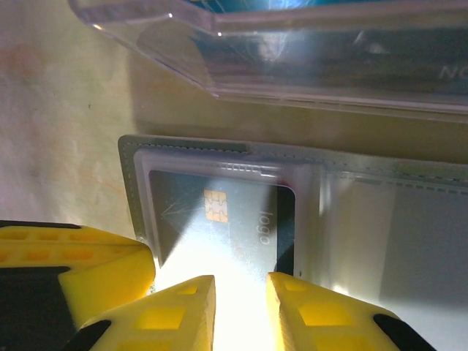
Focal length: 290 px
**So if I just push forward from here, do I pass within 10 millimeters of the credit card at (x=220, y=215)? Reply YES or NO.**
NO.

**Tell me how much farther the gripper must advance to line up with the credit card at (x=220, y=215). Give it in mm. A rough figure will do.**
11

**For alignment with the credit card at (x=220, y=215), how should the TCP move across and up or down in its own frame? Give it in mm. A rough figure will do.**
7 left, 21 up

